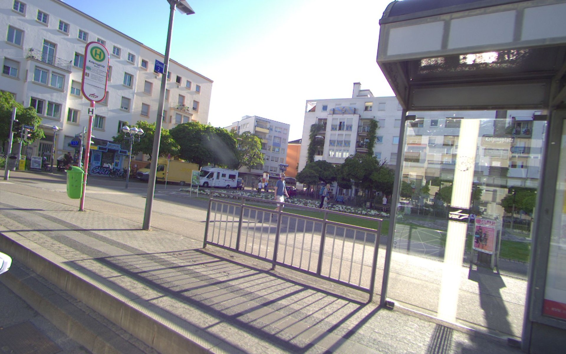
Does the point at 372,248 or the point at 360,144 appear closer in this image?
the point at 372,248

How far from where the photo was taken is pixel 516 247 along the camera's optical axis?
40.0 ft

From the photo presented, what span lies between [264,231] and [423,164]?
45575 millimetres

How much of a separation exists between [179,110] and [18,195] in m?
41.0

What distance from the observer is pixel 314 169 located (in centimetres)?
4114

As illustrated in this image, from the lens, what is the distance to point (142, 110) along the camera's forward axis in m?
42.7

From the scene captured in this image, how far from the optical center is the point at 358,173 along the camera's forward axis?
97.6 ft

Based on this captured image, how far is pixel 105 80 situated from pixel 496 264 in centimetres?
1153

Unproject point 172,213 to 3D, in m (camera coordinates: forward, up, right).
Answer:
(9.86, -0.94, -3.79)

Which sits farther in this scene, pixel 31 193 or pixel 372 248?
pixel 31 193

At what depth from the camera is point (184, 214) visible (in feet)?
33.8

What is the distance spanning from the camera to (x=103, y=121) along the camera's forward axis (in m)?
38.2

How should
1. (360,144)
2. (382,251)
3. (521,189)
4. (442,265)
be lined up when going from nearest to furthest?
(442,265), (382,251), (521,189), (360,144)

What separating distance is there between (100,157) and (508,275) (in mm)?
32560

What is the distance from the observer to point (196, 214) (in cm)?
1078

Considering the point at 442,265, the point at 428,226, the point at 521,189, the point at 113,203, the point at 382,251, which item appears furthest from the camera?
the point at 521,189

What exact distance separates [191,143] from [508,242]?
3390 centimetres

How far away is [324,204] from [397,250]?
28.9 feet

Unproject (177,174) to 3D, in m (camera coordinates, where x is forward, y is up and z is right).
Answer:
(32.84, 1.15, -12.04)

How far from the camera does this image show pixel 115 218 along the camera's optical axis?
6.82 meters

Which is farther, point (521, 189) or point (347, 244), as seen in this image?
point (521, 189)

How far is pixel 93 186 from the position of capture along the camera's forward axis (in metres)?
18.5

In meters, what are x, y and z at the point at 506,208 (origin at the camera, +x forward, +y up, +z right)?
(36.58, -2.86, 28.00)
